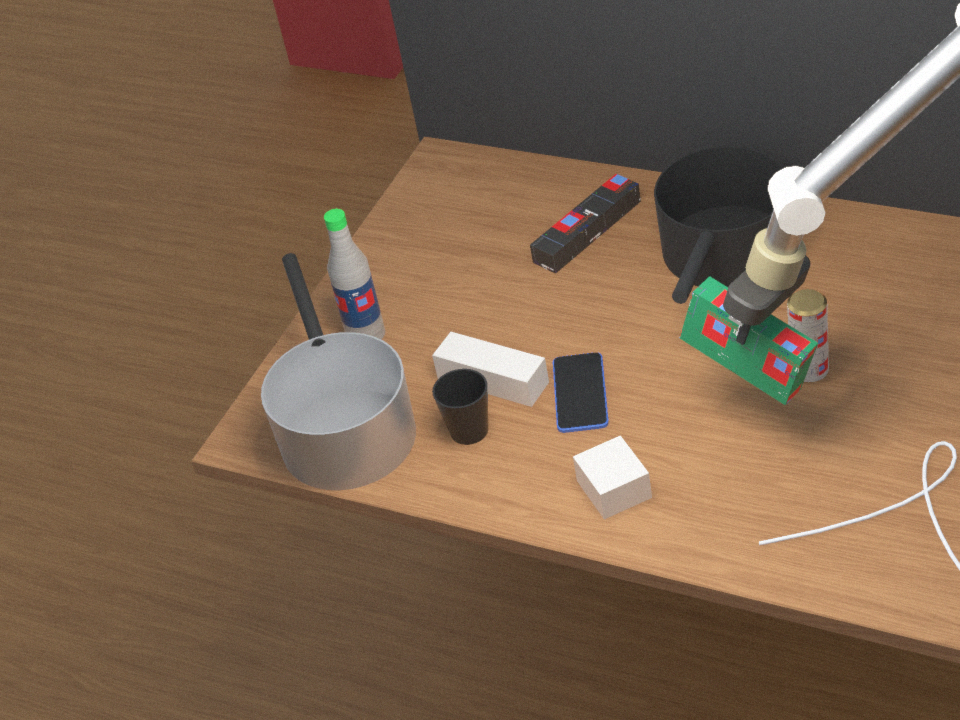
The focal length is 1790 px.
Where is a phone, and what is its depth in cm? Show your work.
Location: (580, 392)
Edges: (555, 394), (605, 390)
Span in the image = √((605 − 555)² + (394 − 390)²) = 50 px
Actual span ≈ 7.2 cm
Distance from the camera = focal length × actual span ÷ span in the image = 1790 × 7.2 ÷ 50 = 257.8 cm
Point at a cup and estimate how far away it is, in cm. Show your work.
Location: (463, 404)
Edges: (460, 369), (460, 443)
Span in the image = 443 − 369 = 74 px
Actual span ≈ 10.3 cm
Distance from the camera = focal length × actual span ÷ span in the image = 1790 × 10.3 ÷ 74 = 249.1 cm
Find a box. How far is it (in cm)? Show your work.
Location: (762, 351)
Edges: (689, 305), (805, 376)
Span in the image = √((805 − 689)² + (376 − 305)²) = 136 px
Actual span ≈ 17.5 cm
Distance from the camera = focal length × actual span ÷ span in the image = 1790 × 17.5 ÷ 136 = 230.3 cm
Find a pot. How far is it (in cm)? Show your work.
Location: (336, 401)
Edges: (263, 383), (397, 354)
Span in the image = √((397 − 263)² + (383 − 354)²) = 137 px
Actual span ≈ 19.1 cm
Distance from the camera = focal length × actual span ÷ span in the image = 1790 × 19.1 ÷ 137 = 249.6 cm
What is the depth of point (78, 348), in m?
4.106
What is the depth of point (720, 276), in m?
2.626
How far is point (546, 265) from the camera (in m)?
2.730
